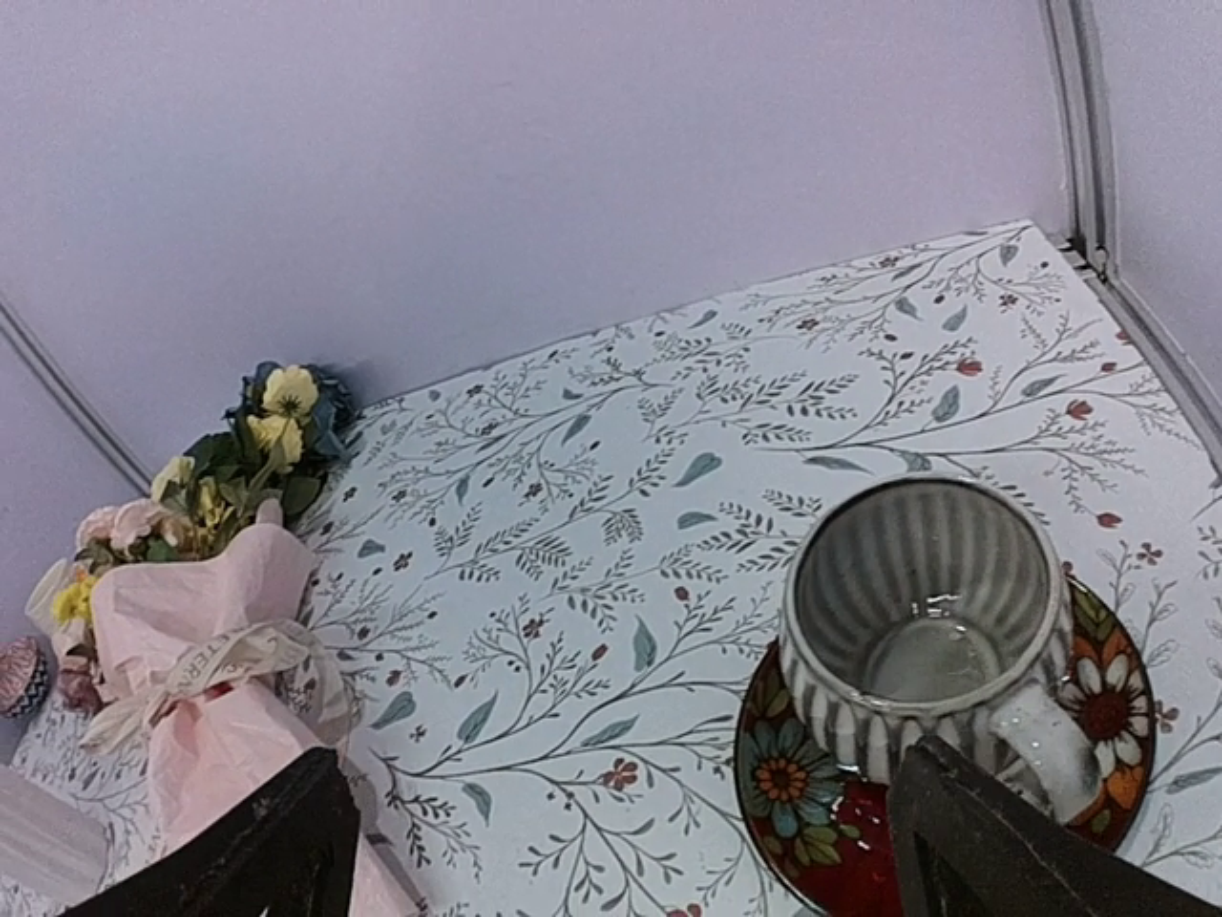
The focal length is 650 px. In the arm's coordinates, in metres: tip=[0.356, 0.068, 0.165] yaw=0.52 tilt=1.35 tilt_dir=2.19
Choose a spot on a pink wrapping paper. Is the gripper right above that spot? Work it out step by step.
Pink wrapping paper: pixel (218, 746)
Going straight down, the gripper lands: below the image
Gap right in the image ≈ -0.309 m
Gap up in the image ≈ 0.096 m
Image right, in the arm's axes = (cos(yaw), sin(yaw)) = (cos(0.52), sin(0.52)) = (0.868, 0.497)
Image up, in the arm's axes = (-sin(yaw), cos(yaw)) = (-0.497, 0.868)
Move = gap right * image right + gap up * image up = -0.309 * (0.868, 0.497) + 0.096 * (-0.497, 0.868) = (-0.316, -0.070) m
New position = tip + move = (0.356, 0.068) + (-0.316, -0.070) = (0.040, -0.002) m
Length of the move = sqrt((-0.316)^2 + (-0.070)^2) = 0.324 m
Lined up (within 0.02 m)? 0.324 >= 0.02, so no
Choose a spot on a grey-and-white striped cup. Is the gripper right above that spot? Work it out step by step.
Grey-and-white striped cup: pixel (927, 619)
Going straight down, the gripper lands: below the image
Gap right in the image ≈ 0.073 m
Gap up in the image ≈ 0.099 m
Image right, in the arm's axes = (cos(yaw), sin(yaw)) = (cos(0.52), sin(0.52)) = (0.868, 0.497)
Image up, in the arm's axes = (-sin(yaw), cos(yaw)) = (-0.497, 0.868)
Move = gap right * image right + gap up * image up = 0.073 * (0.868, 0.497) + 0.099 * (-0.497, 0.868) = (0.014, 0.122) m
New position = tip + move = (0.356, 0.068) + (0.014, 0.122) = (0.370, 0.190) m
Length of the move = sqrt(0.014^2 + 0.122^2) = 0.123 m
Lined up (within 0.02 m)? 0.123 >= 0.02, so no
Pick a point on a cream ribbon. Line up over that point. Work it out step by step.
Cream ribbon: pixel (256, 650)
Going straight down, the gripper lands: below the image
Gap right in the image ≈ -0.267 m
Gap up in the image ≈ 0.145 m
Image right, in the arm's axes = (cos(yaw), sin(yaw)) = (cos(0.52), sin(0.52)) = (0.868, 0.497)
Image up, in the arm's axes = (-sin(yaw), cos(yaw)) = (-0.497, 0.868)
Move = gap right * image right + gap up * image up = -0.267 * (0.868, 0.497) + 0.145 * (-0.497, 0.868) = (-0.304, -0.007) m
New position = tip + move = (0.356, 0.068) + (-0.304, -0.007) = (0.052, 0.061) m
Length of the move = sqrt((-0.304)^2 + (-0.007)^2) = 0.304 m
Lined up before the move (within 0.02 m)? 0.304 >= 0.02, so no
